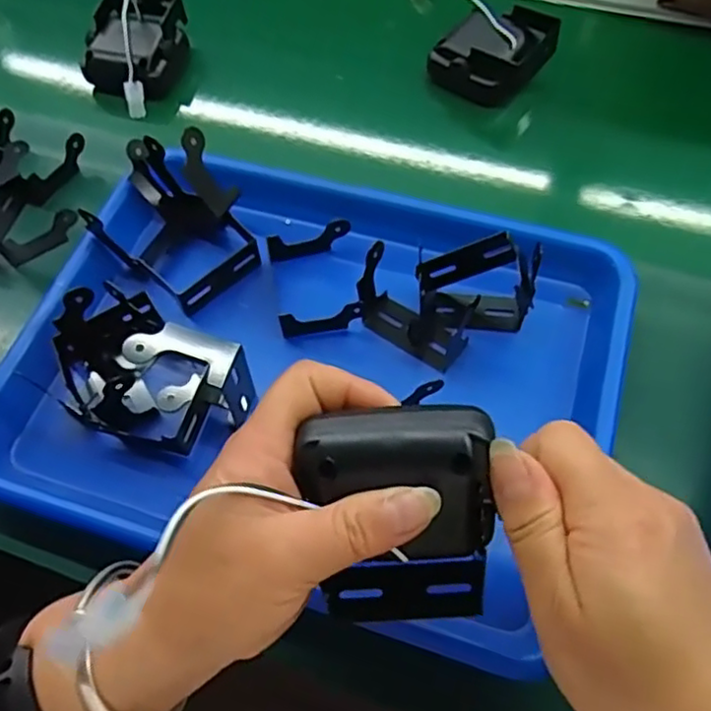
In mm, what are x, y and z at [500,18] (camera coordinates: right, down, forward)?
(112, -260, 499)

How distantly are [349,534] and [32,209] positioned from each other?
1.209 feet

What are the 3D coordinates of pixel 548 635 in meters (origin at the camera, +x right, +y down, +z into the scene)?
(0.062, 0.090, 0.207)

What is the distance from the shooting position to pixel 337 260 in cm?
42.4

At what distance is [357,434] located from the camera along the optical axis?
0.223 metres

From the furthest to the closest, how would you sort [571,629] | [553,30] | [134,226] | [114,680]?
[553,30]
[134,226]
[114,680]
[571,629]

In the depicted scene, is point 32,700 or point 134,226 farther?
point 134,226

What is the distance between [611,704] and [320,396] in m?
0.135

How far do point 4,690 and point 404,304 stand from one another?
0.917ft

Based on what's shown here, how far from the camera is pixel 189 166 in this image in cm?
38.2

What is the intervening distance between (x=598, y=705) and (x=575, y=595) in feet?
0.118

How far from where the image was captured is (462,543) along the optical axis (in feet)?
0.800

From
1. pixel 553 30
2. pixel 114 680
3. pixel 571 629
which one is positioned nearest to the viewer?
pixel 571 629

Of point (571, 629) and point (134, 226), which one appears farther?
point (134, 226)

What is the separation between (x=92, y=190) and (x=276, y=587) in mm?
377

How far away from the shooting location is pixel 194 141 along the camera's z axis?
37.8cm

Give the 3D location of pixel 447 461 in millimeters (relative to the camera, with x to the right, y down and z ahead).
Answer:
(31, 36, 219)

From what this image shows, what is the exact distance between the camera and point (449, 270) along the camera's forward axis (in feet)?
1.273

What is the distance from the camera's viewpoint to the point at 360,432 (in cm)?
22.3

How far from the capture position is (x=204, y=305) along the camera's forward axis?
0.402 metres

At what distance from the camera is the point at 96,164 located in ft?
1.602

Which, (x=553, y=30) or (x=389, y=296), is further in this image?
(x=553, y=30)

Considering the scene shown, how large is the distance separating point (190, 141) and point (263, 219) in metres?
0.069
